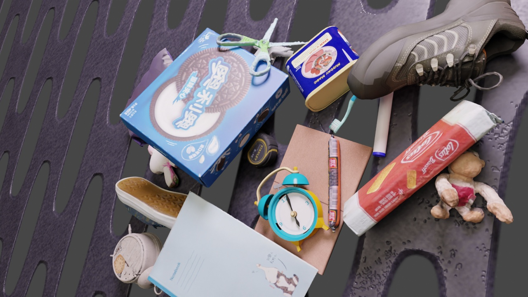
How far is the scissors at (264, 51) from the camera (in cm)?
67.9
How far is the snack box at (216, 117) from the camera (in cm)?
67.1
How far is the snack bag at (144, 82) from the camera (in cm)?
82.1
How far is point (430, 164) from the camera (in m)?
0.486
